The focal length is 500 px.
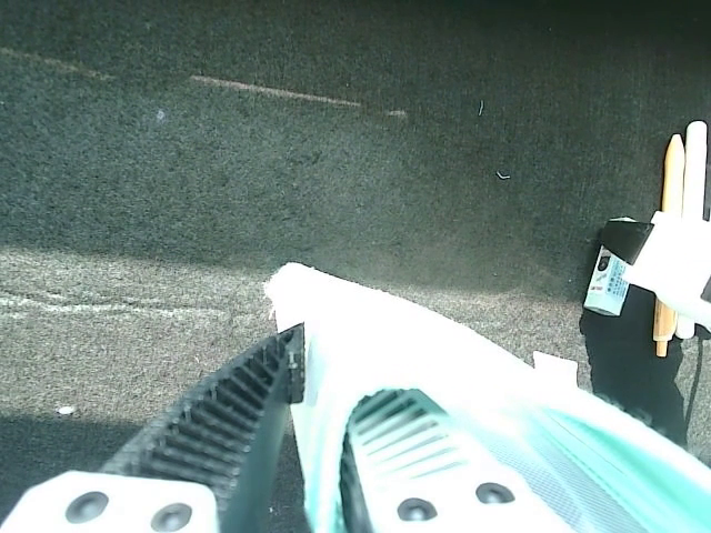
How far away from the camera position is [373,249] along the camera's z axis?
0.235 m

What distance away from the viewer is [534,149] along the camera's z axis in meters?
0.236

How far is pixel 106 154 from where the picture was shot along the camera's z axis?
0.213m

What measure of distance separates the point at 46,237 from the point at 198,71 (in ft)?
0.313

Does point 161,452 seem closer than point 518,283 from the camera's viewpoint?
Yes

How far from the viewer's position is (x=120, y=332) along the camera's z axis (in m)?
0.227

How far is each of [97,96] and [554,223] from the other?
21.2cm

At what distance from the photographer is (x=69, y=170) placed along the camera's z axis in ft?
0.696

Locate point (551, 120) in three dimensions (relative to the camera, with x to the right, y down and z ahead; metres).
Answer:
(0.096, -0.064, 0.234)

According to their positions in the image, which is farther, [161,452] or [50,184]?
[50,184]

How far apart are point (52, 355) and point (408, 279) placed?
0.164 m

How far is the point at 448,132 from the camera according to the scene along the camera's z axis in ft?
0.753

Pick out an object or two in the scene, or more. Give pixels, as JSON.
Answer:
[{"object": "teal-edged pouch", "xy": [467, 365]}]

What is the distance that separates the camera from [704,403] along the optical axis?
275mm

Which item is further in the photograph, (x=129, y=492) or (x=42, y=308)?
(x=42, y=308)

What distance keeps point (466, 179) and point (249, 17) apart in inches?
4.62

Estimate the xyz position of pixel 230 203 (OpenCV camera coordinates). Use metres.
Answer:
(-0.050, -0.025, 0.223)

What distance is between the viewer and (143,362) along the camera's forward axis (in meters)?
0.231
